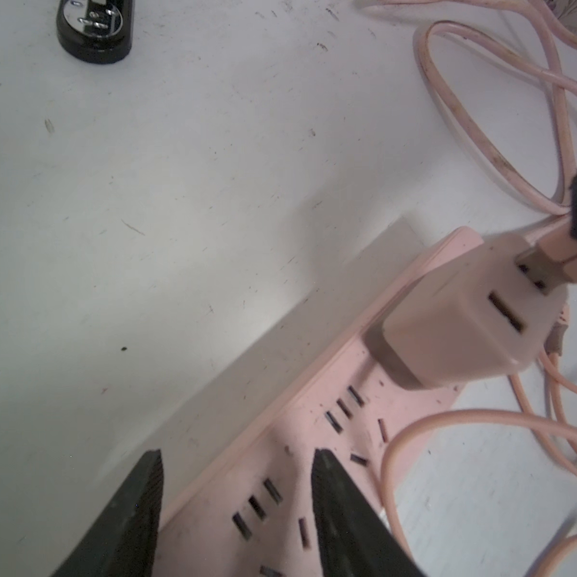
**what depth is the pink power strip at (x=238, y=523) at
Give it in centimeters. Roughly is fine.**
The estimated depth of the pink power strip at (x=238, y=523) from the camera is 10 cm.

**Would you say the end effector should go up or down, in its camera view, to point directly at the pink power strip at (x=238, y=523)?**
In this camera frame, the fingers aim at the pink power strip at (x=238, y=523) once they move down.

